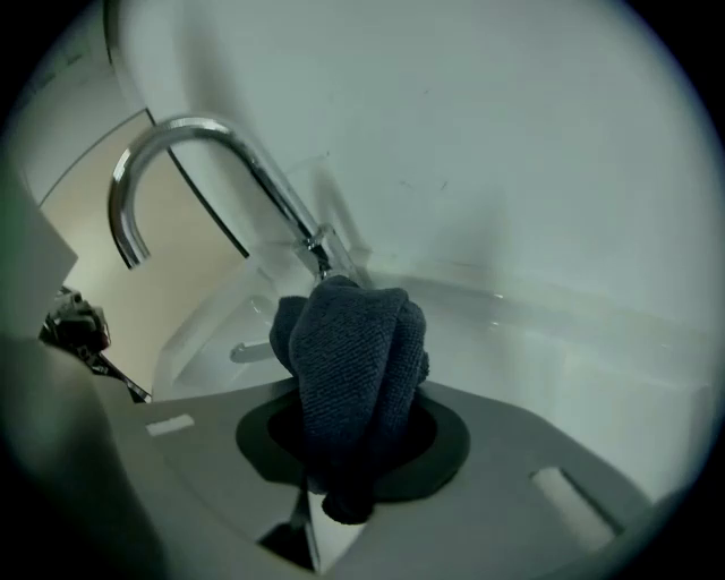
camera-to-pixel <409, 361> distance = 6.8 cm.
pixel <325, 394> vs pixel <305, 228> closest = Pixel <325, 394>.
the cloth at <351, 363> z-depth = 6.4 cm.
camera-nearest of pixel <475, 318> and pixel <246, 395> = Pixel <246, 395>.
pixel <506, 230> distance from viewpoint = 10.2 cm.
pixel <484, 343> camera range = 12.3 cm.
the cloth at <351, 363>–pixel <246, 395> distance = 5.3 cm.
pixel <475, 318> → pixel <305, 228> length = 17.3 cm.
